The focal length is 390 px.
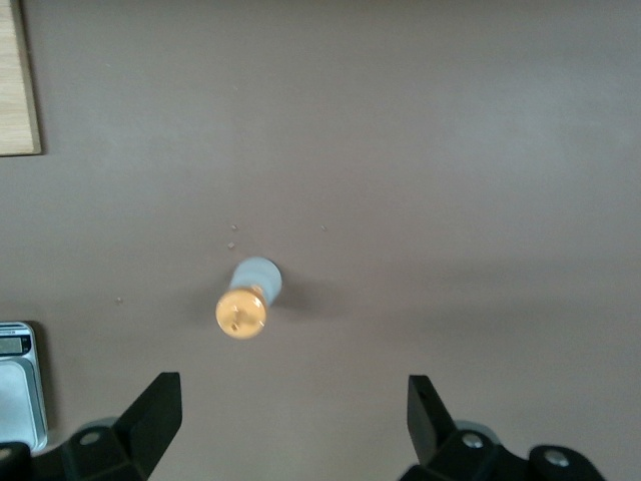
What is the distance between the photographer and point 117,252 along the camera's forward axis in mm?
567

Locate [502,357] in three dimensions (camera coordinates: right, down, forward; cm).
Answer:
(27.9, 17.9, 59.9)

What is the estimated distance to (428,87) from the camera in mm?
540

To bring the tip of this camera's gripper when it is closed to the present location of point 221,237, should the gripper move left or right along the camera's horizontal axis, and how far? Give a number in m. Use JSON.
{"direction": "left", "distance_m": 0.137}

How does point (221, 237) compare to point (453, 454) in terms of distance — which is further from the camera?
point (221, 237)

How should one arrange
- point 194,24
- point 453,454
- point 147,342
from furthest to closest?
point 147,342, point 194,24, point 453,454

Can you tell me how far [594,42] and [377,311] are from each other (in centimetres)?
48.6

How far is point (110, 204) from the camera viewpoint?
557 millimetres

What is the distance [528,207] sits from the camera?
1.859 ft

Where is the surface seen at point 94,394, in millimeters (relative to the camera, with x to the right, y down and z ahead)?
(-355, 237, 598)

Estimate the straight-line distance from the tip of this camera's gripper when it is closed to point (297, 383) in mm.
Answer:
465

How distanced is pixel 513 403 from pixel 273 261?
44.1cm

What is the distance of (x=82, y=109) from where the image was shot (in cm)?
53.7

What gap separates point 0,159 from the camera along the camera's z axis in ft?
1.790

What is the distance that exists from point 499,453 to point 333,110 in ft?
1.646

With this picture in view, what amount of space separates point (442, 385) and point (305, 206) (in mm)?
350

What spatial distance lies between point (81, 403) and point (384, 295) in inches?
19.67

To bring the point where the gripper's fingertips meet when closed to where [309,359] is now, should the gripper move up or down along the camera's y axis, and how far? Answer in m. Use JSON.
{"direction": "down", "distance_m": 0.120}

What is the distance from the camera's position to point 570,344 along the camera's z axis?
598mm

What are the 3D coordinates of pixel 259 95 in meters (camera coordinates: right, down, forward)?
(-0.088, -0.203, 0.537)

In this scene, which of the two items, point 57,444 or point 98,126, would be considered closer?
point 98,126

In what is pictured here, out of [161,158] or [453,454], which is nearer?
[453,454]

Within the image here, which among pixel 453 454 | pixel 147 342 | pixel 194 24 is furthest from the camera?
pixel 147 342

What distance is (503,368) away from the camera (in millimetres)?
602

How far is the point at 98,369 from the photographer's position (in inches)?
23.31

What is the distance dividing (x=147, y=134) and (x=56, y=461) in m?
0.520

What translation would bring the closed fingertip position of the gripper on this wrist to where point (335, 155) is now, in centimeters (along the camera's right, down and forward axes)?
(2.8, -18.2, 38.7)
